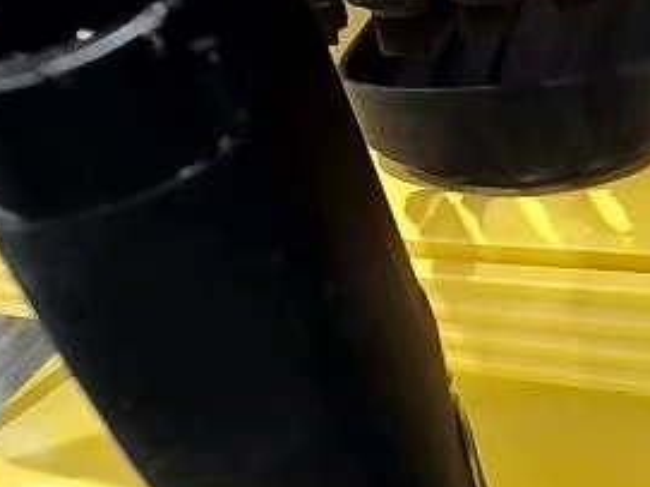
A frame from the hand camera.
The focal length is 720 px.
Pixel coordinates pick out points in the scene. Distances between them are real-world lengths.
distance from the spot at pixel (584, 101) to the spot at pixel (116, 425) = 14.8 cm
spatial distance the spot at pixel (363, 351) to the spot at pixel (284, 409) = 1.0 cm
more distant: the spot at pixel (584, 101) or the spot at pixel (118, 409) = The spot at pixel (584, 101)
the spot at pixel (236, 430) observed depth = 7.4 cm
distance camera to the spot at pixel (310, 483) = 7.8 cm
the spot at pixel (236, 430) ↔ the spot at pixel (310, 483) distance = 1.1 cm
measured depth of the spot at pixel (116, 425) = 7.7 cm
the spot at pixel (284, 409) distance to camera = 7.3 cm
